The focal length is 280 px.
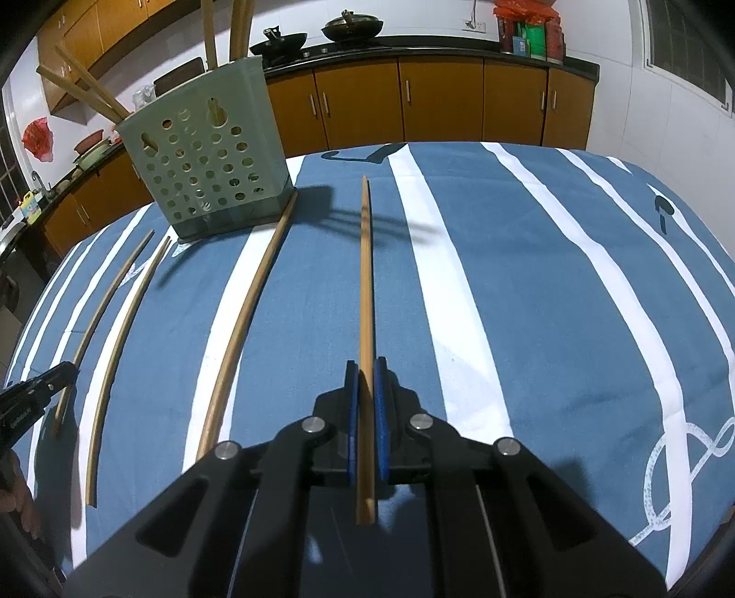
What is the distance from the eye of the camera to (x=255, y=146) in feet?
0.598

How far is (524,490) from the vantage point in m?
0.046

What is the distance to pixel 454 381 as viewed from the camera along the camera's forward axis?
4.95 inches

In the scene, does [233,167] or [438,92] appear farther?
[438,92]

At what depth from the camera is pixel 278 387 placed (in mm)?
135

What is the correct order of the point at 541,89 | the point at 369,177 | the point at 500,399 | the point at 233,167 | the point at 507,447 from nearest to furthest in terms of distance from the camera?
the point at 507,447
the point at 500,399
the point at 233,167
the point at 369,177
the point at 541,89

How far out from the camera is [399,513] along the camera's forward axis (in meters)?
0.090

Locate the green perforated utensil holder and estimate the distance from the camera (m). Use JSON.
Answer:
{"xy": [209, 161], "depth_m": 0.184}

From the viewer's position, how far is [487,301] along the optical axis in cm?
15.3

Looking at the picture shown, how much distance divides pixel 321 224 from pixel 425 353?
0.456ft

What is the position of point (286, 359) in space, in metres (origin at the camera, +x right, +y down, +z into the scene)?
(-0.042, 0.032, 0.145)

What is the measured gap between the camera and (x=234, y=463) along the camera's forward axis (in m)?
0.055

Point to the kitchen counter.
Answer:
[437, 50]

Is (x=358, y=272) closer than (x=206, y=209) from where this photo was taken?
Yes

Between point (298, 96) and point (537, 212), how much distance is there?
1.294 m

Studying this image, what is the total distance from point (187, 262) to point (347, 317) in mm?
170

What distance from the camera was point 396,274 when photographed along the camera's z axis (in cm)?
17.6

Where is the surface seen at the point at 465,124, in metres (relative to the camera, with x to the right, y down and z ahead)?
(0.508, -0.892, 1.175)

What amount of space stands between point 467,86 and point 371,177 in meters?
1.267
